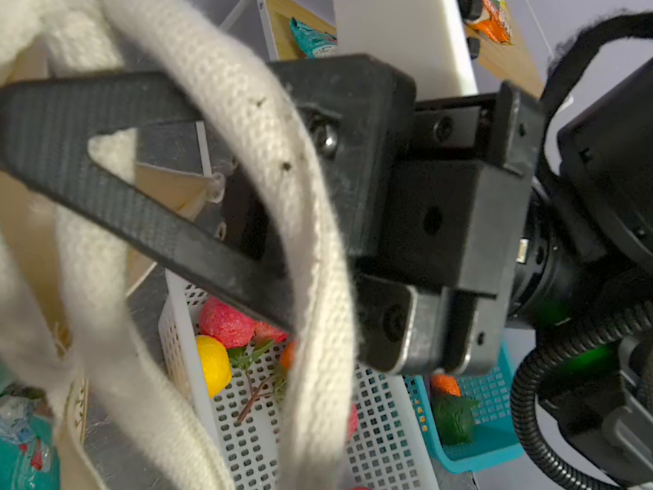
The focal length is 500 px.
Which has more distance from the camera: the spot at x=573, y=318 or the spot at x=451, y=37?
The spot at x=573, y=318 is the more distant one.
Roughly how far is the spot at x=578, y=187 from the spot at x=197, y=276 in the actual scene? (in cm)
Looks like 12.7 cm.
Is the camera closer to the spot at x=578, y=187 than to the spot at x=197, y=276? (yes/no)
no
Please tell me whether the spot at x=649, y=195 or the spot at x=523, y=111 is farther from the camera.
That would be the spot at x=649, y=195.
